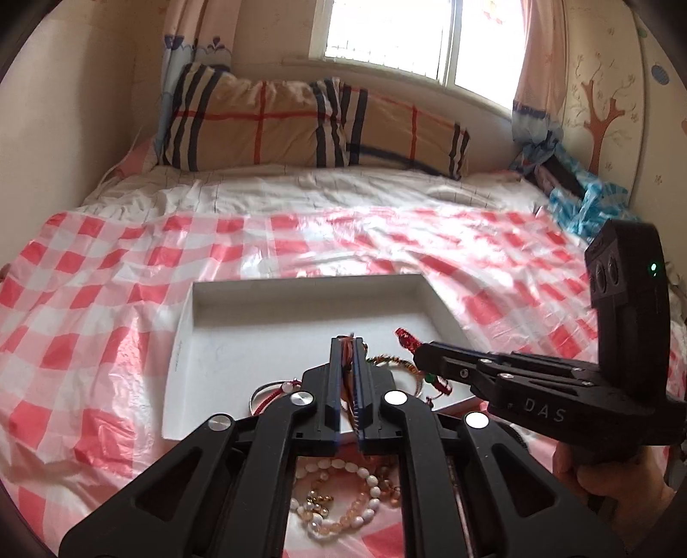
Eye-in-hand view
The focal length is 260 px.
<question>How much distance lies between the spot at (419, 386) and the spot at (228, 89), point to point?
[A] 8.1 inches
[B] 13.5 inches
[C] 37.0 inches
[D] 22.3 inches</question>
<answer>C</answer>
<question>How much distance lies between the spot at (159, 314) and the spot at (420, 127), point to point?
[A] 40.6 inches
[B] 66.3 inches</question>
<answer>A</answer>
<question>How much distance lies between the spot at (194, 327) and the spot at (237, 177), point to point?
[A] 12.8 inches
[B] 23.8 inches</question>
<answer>B</answer>
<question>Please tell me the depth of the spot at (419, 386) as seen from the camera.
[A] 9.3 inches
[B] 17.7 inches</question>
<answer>A</answer>
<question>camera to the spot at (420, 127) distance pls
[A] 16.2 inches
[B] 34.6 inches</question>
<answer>B</answer>
